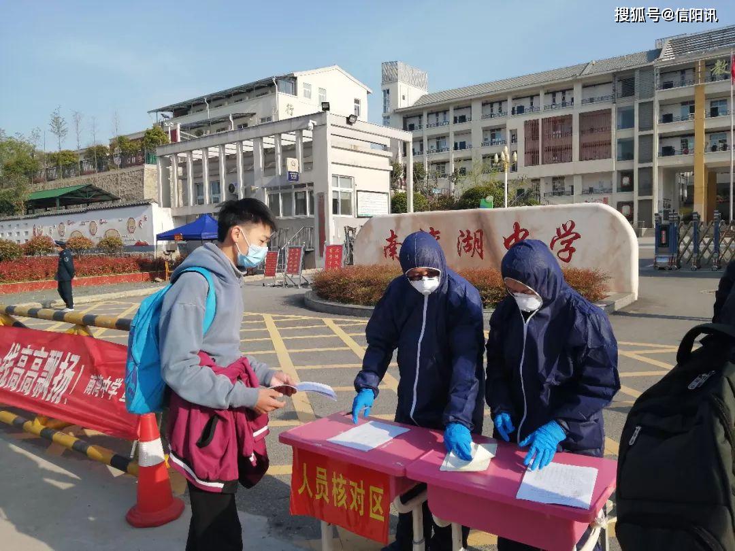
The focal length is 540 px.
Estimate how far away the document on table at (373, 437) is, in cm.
242.2
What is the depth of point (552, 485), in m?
1.871
